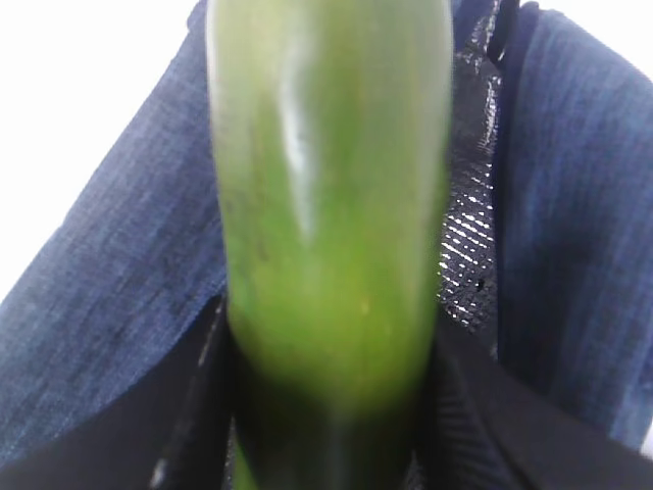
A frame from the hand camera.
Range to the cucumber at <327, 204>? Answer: Approx. 70 mm.
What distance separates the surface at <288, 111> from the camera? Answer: Approx. 68 mm.
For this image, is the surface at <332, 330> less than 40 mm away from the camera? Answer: No.
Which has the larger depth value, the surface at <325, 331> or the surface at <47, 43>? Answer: The surface at <47, 43>.
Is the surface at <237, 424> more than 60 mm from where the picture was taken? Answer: Yes.
